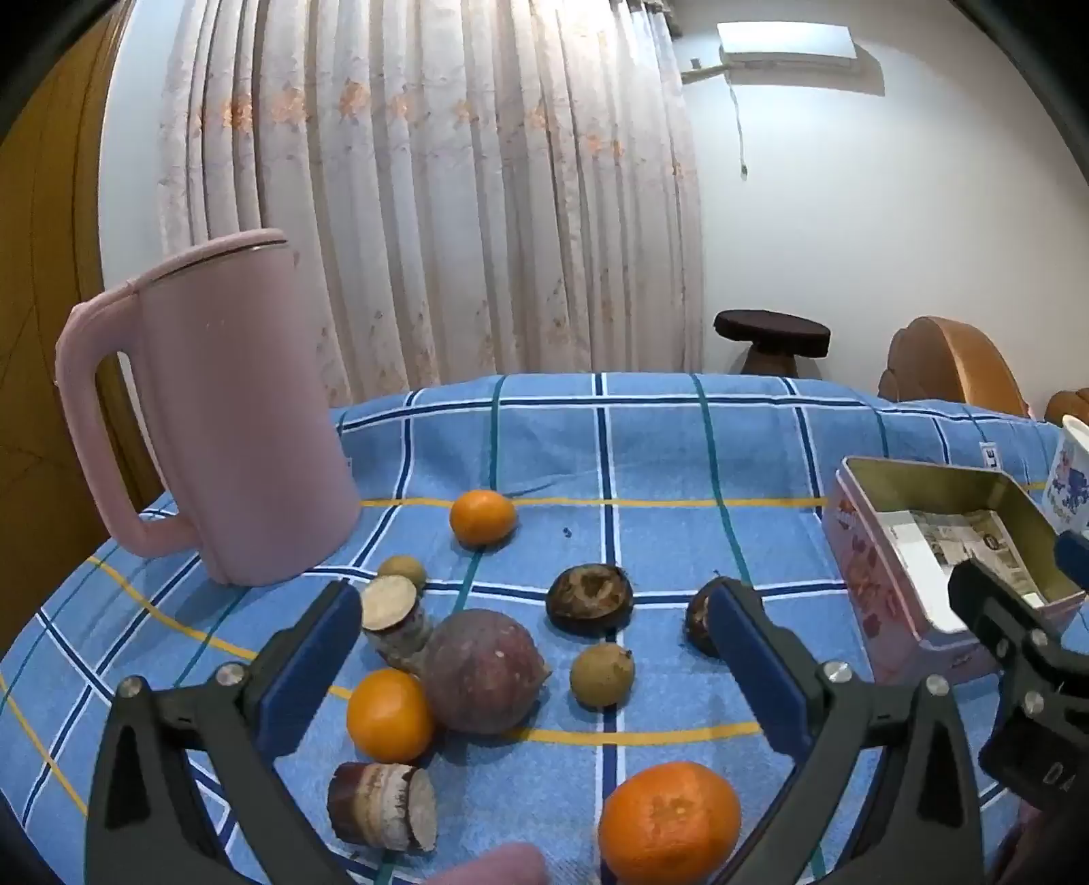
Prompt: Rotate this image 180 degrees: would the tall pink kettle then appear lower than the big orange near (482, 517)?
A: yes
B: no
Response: A

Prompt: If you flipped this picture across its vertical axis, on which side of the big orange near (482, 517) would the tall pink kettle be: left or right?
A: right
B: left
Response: A

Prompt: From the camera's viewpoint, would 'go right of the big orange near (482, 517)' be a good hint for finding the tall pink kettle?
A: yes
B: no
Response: B

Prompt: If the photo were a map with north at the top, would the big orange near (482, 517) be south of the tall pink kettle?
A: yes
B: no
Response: A

